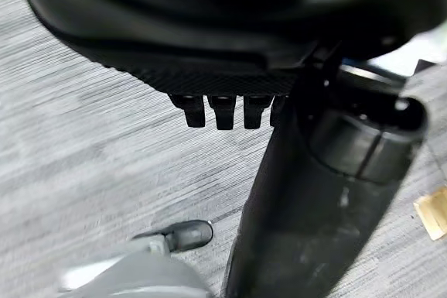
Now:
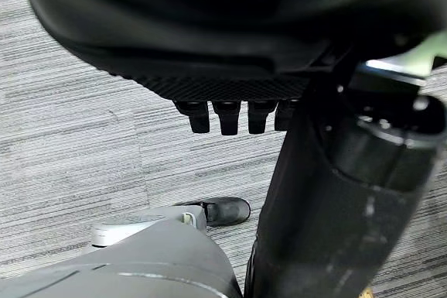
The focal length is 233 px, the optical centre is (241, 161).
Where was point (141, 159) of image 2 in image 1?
[233, 136]
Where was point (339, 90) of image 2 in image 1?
on the gripper
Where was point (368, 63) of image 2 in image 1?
moved
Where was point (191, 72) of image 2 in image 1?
on the gripper
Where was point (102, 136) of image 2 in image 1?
hidden
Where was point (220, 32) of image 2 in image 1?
on the gripper
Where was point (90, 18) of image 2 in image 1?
on the gripper
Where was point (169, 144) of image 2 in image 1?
hidden
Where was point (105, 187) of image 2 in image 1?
[208, 168]
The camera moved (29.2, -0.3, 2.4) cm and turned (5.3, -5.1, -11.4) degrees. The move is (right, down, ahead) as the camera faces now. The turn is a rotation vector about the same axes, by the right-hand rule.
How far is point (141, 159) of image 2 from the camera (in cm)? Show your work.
Same point in image 1: (233, 136)
Lens distortion: small
Corrected for the turn = (233, 136) rotated by (-5.3, 5.1, 11.4) degrees = (257, 158)
Disparity in x = 257 - 141 = 116 px
Pixels from centre = 257 - 241 = 16 px
Depth = (focal length · move right - pixels from centre · move ahead) / disparity = (233 · 29.2 - 16 · 2.4) / 116 = (6803.6 - 38.4) / 116 = 6765.2 / 116 = 58.3 cm
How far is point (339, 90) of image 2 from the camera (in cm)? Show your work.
Same point in image 1: it moves with the camera, so can't triangulate
Estimated depth ≈ 4.8 cm
